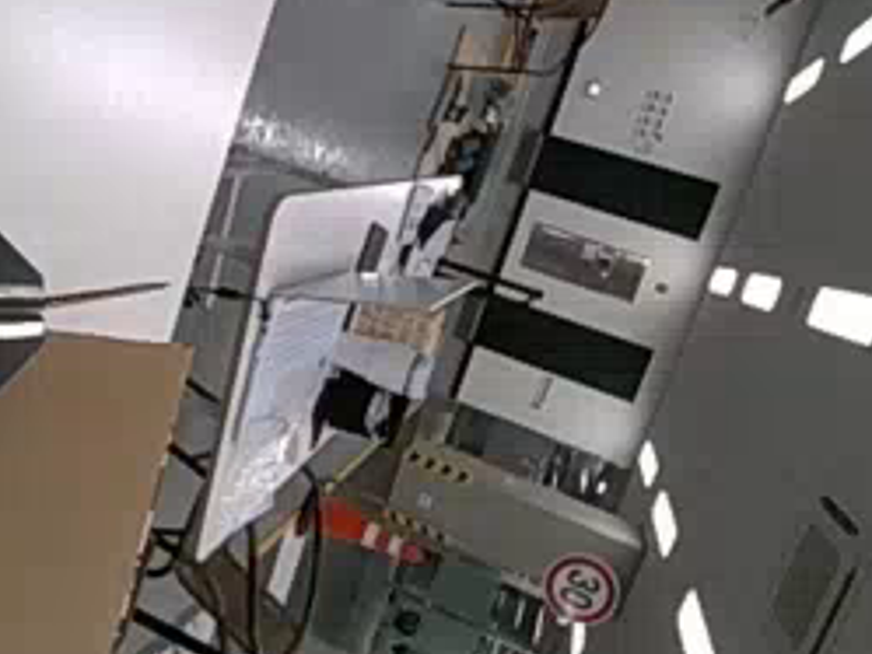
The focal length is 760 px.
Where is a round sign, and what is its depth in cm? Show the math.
Position in the image: (579, 585)
Endpoints: (544, 591), (618, 591)
Size in the image = 618 − 544 = 74 px
Actual size ≈ 44.4 cm
Depth = focal length × actual size / size in the image = 760 × 44.4 / 74 = 456.0 cm
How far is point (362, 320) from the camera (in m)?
1.515
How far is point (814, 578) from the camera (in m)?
3.725
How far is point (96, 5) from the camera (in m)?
0.412
